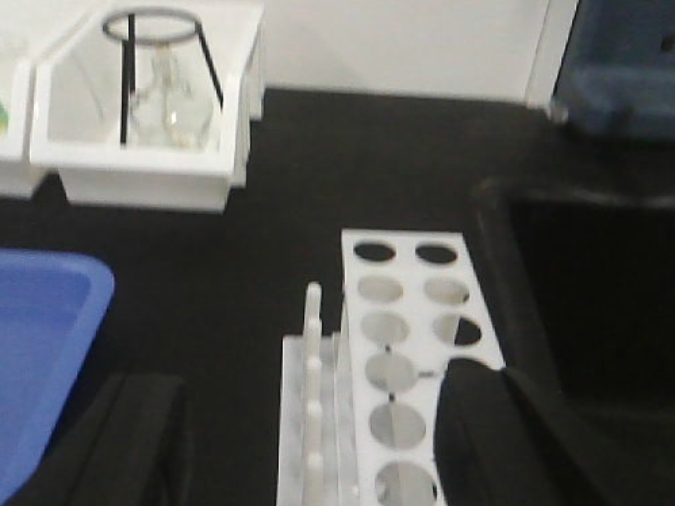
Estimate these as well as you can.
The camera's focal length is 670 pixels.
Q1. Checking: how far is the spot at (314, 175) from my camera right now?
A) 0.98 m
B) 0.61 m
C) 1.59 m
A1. B) 0.61 m

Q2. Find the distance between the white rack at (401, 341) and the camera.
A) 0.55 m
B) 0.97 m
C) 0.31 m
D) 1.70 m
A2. C) 0.31 m

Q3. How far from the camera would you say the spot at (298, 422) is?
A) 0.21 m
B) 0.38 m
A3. B) 0.38 m

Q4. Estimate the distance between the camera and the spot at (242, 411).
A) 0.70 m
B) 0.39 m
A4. B) 0.39 m

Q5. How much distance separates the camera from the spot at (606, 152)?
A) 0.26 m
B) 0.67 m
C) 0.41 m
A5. B) 0.67 m

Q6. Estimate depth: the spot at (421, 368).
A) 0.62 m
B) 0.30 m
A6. B) 0.30 m

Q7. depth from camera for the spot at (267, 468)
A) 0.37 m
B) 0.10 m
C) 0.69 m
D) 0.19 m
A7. A) 0.37 m

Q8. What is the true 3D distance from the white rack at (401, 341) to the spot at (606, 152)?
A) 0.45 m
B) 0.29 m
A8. A) 0.45 m

